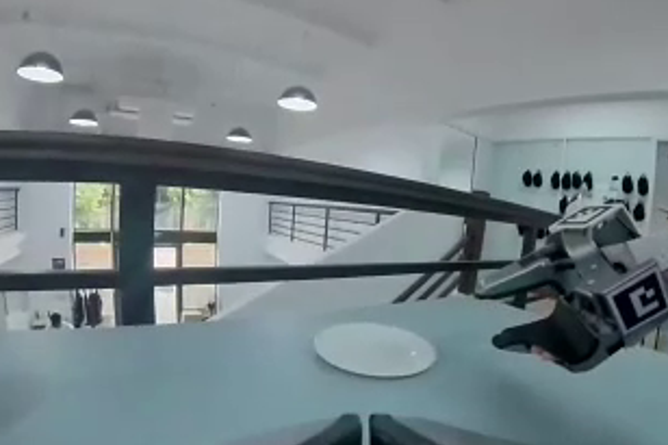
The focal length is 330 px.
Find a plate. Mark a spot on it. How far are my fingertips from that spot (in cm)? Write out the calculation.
Where the fingertips would meet: pixel (381, 409), depth ≈ 11.0 cm
Plate: pixel (361, 350), depth ≈ 41.2 cm
Ahead = object depth - fingertip depth = 41.2 - 11.0 = 30.2 cm
Right of the fingertips ≈ -0.6 cm
Down from the fingertips ≈ 6.4 cm
Total distance = sqrt(ahead^2 + right^2 + down^2) = sqrt(30.2^2 + (-0.6)^2 + 6.4^2) = 30.9 cm
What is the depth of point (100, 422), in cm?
20.5
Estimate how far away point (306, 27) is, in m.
3.94
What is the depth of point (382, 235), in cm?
270.7
